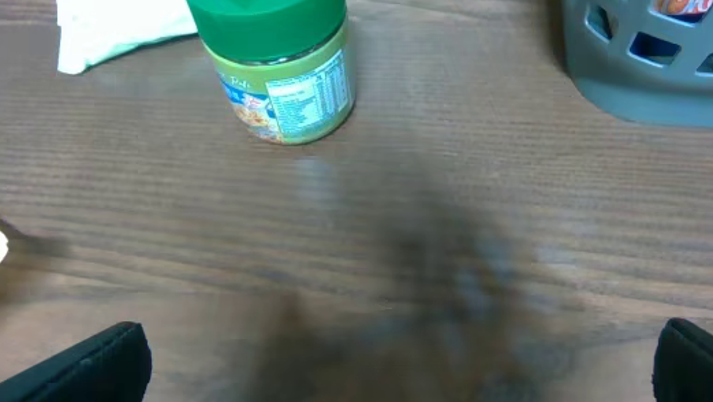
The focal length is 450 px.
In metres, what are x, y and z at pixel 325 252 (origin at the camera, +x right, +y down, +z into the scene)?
(-0.014, 0.023, 0.204)

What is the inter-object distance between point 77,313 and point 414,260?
0.500 feet

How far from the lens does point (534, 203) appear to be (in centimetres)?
20.9

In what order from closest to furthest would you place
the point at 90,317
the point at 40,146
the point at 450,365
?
the point at 450,365 < the point at 90,317 < the point at 40,146

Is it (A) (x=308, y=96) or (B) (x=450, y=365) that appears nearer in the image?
(B) (x=450, y=365)

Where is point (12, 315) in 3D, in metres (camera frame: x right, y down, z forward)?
(-0.155, 0.051, 0.199)

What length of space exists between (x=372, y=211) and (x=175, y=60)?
0.17 m

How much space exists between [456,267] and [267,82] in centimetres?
11.6

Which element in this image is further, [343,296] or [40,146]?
[40,146]

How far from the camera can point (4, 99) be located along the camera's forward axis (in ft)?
0.89

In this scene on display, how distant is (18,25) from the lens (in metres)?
0.31

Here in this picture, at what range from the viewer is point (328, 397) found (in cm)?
17.3

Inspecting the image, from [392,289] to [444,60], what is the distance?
0.14 metres

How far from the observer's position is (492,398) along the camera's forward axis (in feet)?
0.55

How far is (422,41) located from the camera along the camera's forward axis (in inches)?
10.59

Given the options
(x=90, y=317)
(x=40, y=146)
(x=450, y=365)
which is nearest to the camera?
(x=450, y=365)

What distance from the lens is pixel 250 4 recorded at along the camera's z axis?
6.73 inches

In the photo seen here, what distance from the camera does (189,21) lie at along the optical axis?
0.901 ft

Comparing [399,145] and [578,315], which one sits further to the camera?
[399,145]

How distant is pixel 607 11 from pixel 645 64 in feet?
0.09

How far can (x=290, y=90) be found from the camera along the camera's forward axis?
0.656ft

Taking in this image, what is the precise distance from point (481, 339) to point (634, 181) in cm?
11.0

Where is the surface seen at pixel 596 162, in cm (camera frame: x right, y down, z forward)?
(11.9, -1.9, 21.7)
